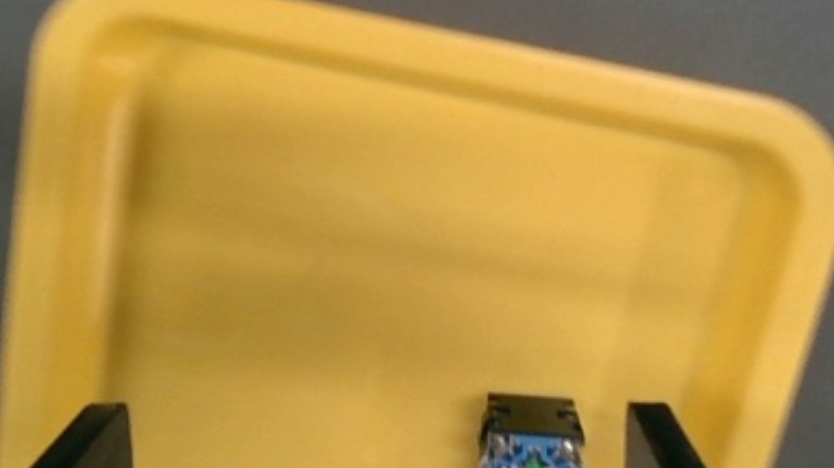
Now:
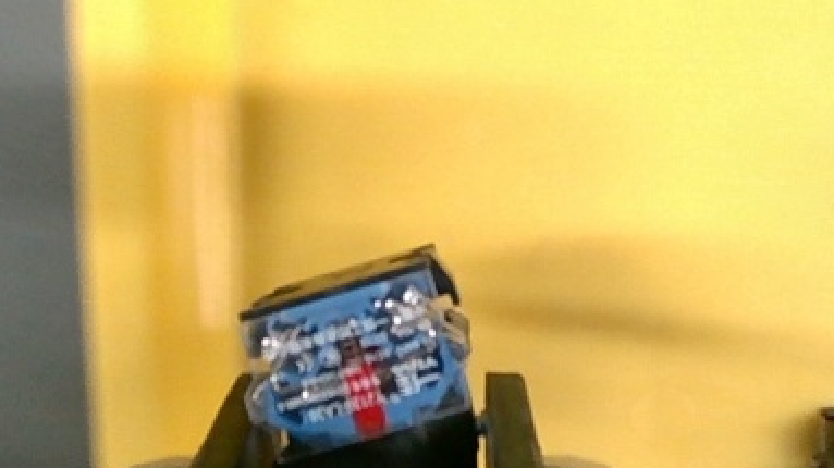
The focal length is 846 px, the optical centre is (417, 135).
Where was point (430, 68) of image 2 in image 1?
[260, 141]
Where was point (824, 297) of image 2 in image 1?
[493, 319]
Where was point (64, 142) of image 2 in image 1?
[13, 153]
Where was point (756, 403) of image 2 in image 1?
[446, 384]
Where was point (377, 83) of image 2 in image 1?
[226, 145]
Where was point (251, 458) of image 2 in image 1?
on the gripper
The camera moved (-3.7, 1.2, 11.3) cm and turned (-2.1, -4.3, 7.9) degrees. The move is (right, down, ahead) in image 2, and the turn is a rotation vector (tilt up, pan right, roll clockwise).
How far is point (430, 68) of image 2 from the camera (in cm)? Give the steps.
In image 1: (260, 141)
Lens distortion: small
Without the rotation = (260, 141) rotated by (2.1, 4.3, -7.9) degrees = (325, 127)
Shift in x = 325 - 430 = -105 px
Pixels from centre = 325 - 417 = -92 px
Depth = (focal length * move right - pixels from centre * move ahead) / shift = (846 * (-3.7) - (-92) * 11.3) / (-105) = (-3130.2 - (-1039.6)) / (-105) = -2090.6 / (-105) = 19.9 cm
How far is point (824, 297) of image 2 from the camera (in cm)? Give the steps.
In image 1: (493, 319)
Lens distortion: small
Without the rotation = (493, 319) rotated by (2.1, 4.3, -7.9) degrees = (579, 272)
Shift in x = 579 - 824 = -245 px
Pixels from centre = 579 - 417 = 162 px
Depth = (focal length * move right - pixels from centre * move ahead) / shift = (846 * (-3.7) - 162 * 11.3) / (-245) = (-3130.2 - 1830.6) / (-245) = -4960.8 / (-245) = 20.2 cm
